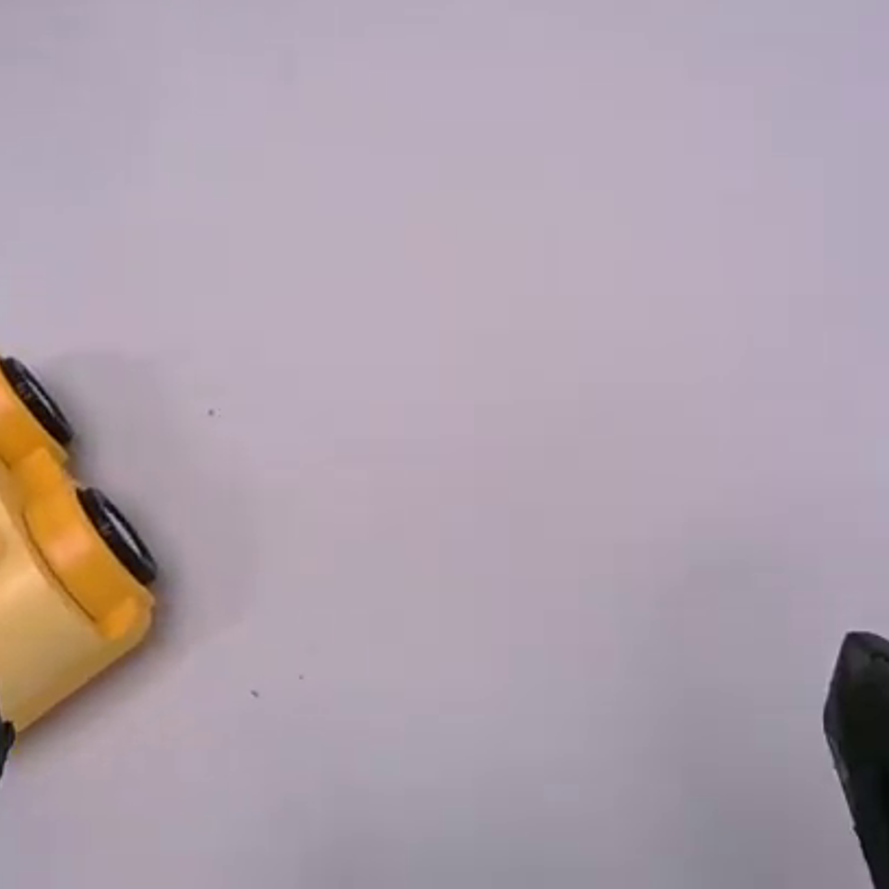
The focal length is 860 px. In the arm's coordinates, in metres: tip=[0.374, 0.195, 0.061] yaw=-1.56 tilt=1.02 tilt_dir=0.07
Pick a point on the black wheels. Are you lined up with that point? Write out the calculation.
Black wheels: pixel (116, 531)
Spot straight below the gripper: (465, 793)
Offset right in the picture ≈ -0.075 m
Offset up in the picture ≈ 0.053 m
Picture right, in the arm's axes = (cos(yaw), sin(yaw)) = (cos(-1.56), sin(-1.56)) = (0.011, -1.000)
Picture up, in the arm's axes = (-sin(yaw), cos(yaw)) = (1.000, 0.011)
Move = offset right × picture right + offset up × picture up = -0.075 × (0.011, -1.000) + 0.053 × (1.000, 0.011) = (0.052, 0.076) m
New position = tip + move = (0.374, 0.195) + (0.052, 0.076) = (0.426, 0.271) m
Length of the move = √(0.052² + 0.076²) = 0.092 m
Lined up (within 0.02 m)? 0.092 ≥ 0.02, so no
